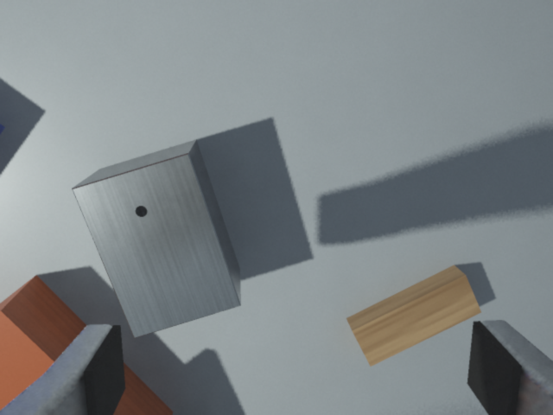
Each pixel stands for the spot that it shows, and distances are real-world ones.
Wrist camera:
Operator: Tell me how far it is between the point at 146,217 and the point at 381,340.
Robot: 14 cm.
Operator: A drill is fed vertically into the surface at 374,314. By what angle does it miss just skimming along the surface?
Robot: 1 deg.
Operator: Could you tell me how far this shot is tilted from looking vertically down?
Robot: 15 deg.
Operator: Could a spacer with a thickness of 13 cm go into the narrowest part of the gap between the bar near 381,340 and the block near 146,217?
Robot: No.
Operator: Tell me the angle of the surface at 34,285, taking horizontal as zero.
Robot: 90 deg.
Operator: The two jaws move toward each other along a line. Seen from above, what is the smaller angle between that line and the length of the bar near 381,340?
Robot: 27 deg.
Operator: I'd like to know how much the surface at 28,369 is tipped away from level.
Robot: 0 deg.
